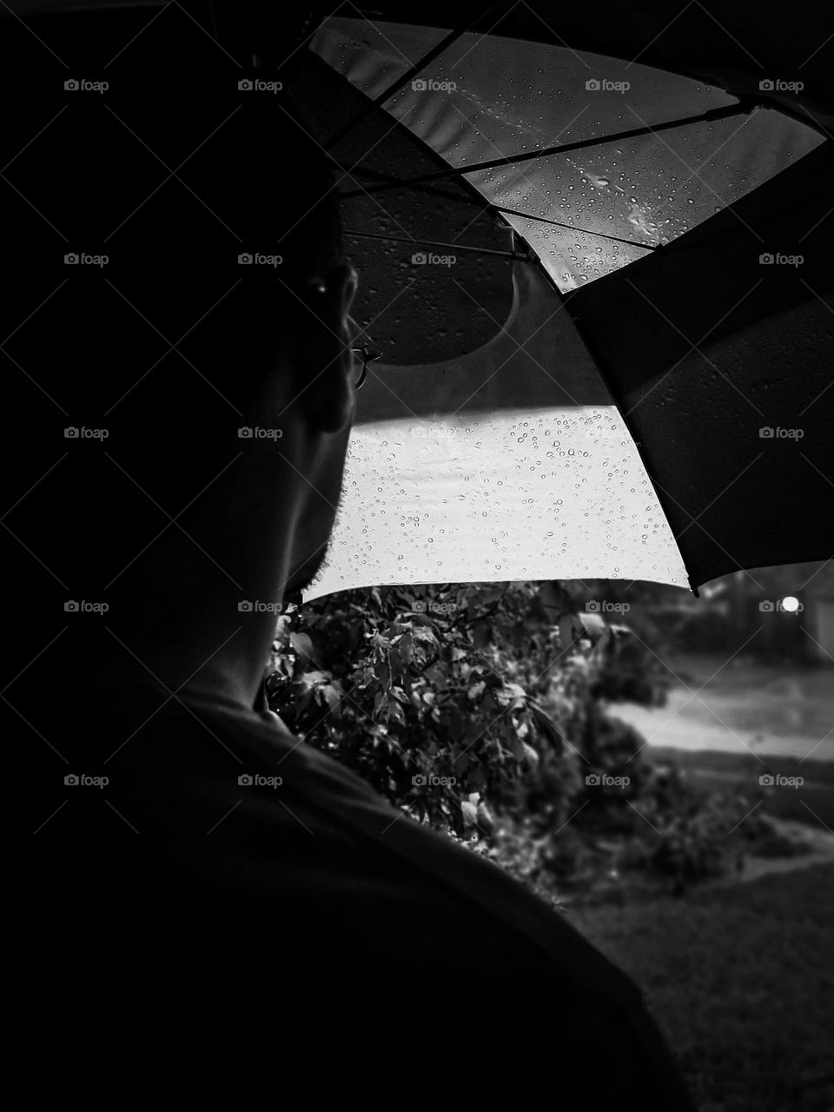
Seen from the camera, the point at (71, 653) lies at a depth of 82.4 cm.
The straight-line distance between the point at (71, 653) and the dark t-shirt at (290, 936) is 17.6 cm.
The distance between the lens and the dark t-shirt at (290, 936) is 77.1 cm.
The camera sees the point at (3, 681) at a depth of 81.8 cm.
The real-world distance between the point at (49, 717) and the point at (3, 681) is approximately 2.9 cm.
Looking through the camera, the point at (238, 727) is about 82.1 cm away.
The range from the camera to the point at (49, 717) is 81.4 cm.
